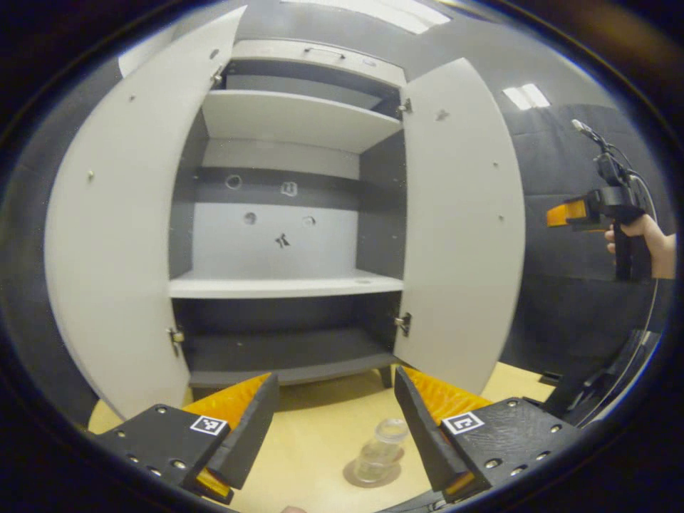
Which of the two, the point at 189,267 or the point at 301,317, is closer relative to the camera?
the point at 189,267

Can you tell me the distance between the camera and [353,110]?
1.428 feet

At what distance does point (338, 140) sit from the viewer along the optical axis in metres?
0.607

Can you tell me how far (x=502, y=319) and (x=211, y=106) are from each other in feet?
2.458

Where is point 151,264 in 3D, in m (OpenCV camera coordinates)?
(-0.265, 0.012, 0.236)

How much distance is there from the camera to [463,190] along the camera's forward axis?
34.6 cm

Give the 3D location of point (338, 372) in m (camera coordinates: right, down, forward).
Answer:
(-0.004, 0.290, 0.445)

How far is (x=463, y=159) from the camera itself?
0.334m

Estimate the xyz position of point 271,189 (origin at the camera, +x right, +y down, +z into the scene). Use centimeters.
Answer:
(-20.5, -22.5, 61.7)

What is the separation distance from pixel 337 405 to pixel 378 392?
123mm

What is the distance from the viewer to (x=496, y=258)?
11.52 inches

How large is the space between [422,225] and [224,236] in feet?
1.707

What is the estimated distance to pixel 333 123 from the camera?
1.658ft

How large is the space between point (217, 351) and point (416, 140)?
76.5 cm

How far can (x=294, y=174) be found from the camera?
0.637 m

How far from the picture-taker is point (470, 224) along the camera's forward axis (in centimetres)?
33.9

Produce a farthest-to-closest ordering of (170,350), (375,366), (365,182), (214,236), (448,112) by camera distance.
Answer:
(365,182), (214,236), (375,366), (448,112), (170,350)

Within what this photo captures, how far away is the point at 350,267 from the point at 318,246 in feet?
0.439

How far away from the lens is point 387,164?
56.7cm

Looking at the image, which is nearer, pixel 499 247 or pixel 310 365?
pixel 499 247

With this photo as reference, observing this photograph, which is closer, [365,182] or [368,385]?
[368,385]

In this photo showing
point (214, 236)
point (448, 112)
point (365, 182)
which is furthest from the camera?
point (365, 182)

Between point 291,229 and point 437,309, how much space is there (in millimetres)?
466
